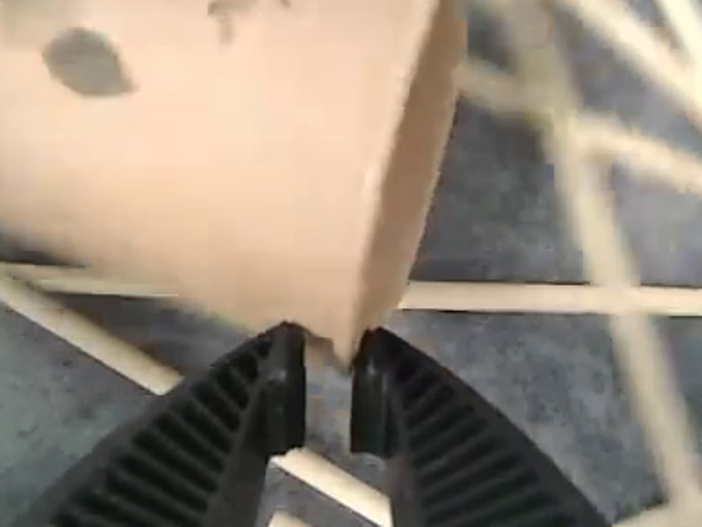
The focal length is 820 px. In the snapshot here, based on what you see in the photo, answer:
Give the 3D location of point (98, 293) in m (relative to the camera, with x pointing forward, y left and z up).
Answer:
(0.189, 0.058, -0.007)

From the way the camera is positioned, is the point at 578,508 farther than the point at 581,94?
No

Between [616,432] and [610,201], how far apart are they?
55mm

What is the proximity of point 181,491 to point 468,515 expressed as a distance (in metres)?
0.03

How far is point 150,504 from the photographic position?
94 mm

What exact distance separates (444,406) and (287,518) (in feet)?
0.30

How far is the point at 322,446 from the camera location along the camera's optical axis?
192 mm

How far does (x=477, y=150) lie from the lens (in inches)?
7.79

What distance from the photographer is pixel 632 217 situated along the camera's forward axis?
19.8 centimetres

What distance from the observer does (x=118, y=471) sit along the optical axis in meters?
0.10

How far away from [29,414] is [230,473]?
0.349 feet

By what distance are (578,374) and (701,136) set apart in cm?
6.4

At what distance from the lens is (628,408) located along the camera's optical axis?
7.74 inches

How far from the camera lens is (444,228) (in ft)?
0.65

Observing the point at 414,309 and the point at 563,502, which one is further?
the point at 414,309

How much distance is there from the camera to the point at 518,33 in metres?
0.20

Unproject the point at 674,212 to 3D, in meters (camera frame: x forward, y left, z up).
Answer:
(0.198, -0.078, 0.012)

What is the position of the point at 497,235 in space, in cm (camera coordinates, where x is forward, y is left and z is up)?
(19.8, -3.5, 0.7)

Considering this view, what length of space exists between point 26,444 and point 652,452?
0.14 m

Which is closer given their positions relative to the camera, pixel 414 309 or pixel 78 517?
pixel 78 517

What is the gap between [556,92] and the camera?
198 mm
